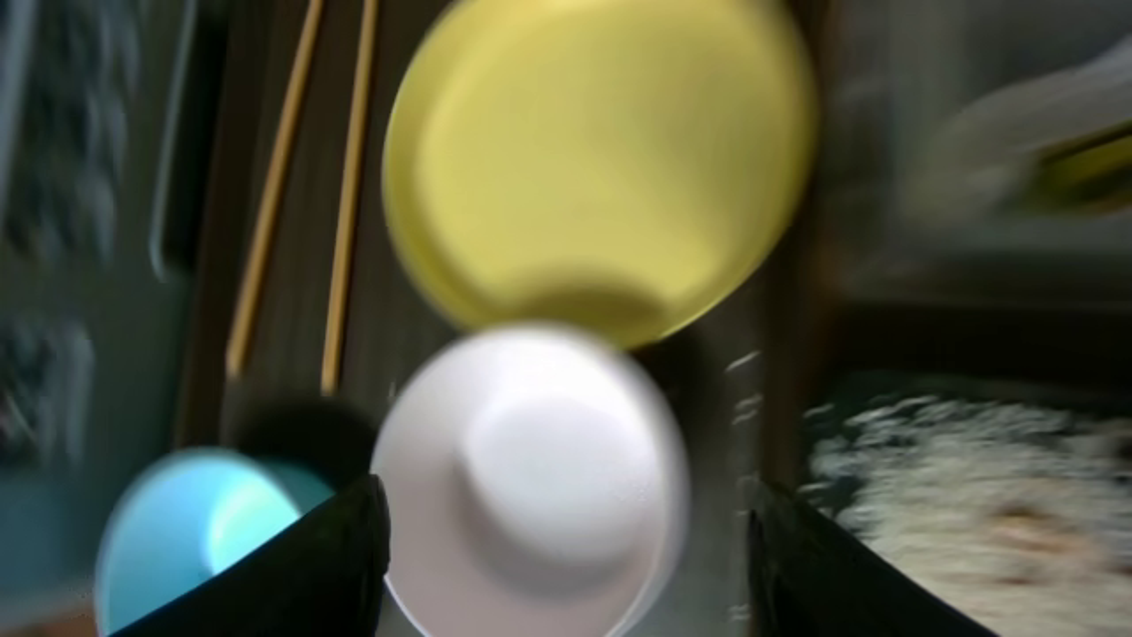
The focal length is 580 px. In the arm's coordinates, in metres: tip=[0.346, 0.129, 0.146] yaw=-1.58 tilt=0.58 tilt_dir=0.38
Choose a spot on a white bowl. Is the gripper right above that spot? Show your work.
White bowl: pixel (527, 466)
Spot straight below the gripper: (643, 442)
Offset right in the picture ≈ -0.049 m
Offset up in the picture ≈ -0.012 m
Picture right, in the arm's axes = (cos(yaw), sin(yaw)) = (cos(-1.58), sin(-1.58)) = (-0.009, -1.000)
Picture up, in the arm's axes = (-sin(yaw), cos(yaw)) = (1.000, -0.009)
Move = offset right · picture right + offset up · picture up = -0.049 · (-0.009, -1.000) + (-0.012) · (1.000, -0.009) = (-0.012, 0.049) m
New position = tip + move = (0.346, 0.129) + (-0.012, 0.049) = (0.334, 0.178) m
Distance to move = √((-0.012)² + 0.049²) = 0.050 m
Lined up (within 0.02 m)? 0.050 ≥ 0.02, so no
